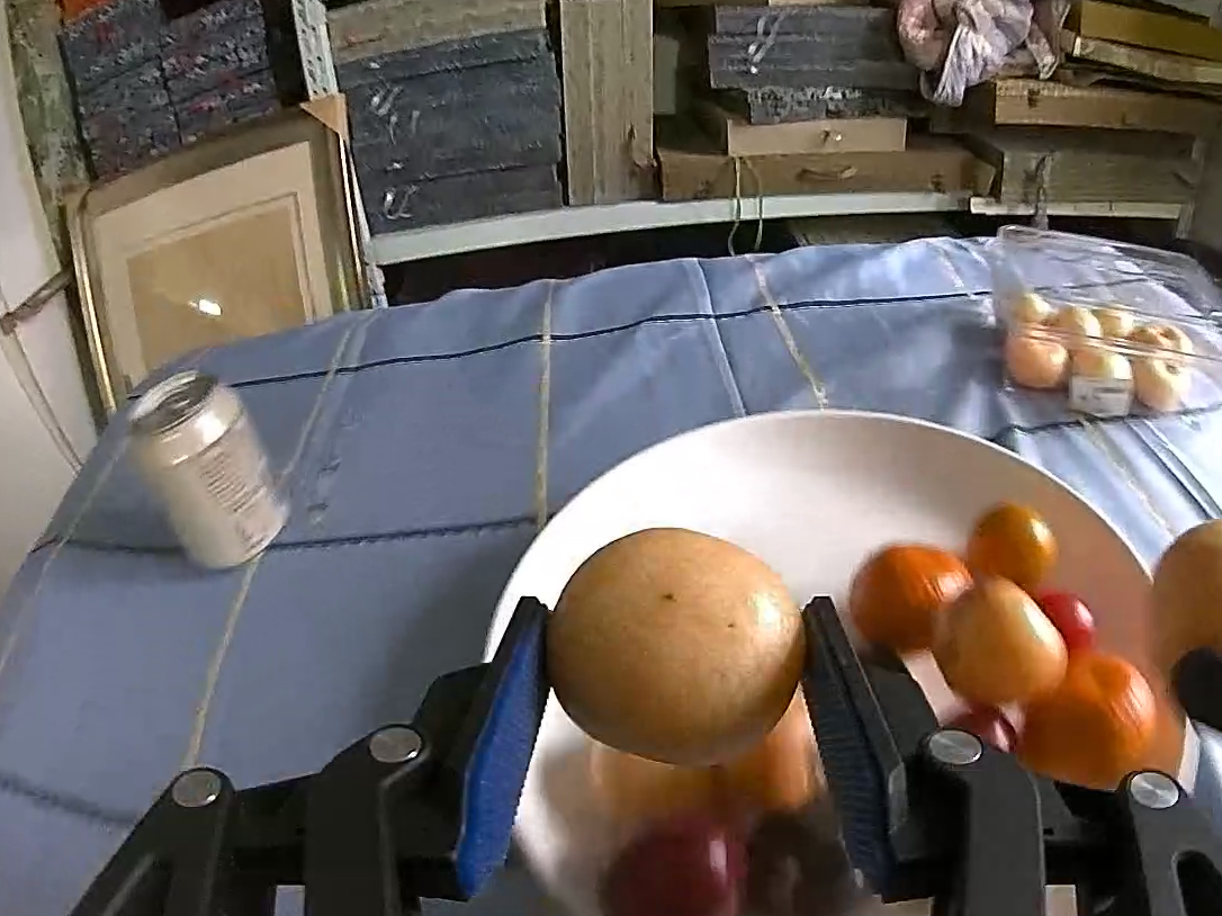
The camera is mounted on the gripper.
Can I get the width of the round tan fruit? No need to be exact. approx. 4 centimeters
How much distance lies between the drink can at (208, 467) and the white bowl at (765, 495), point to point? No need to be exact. approx. 26 centimeters
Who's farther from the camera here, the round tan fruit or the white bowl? the white bowl
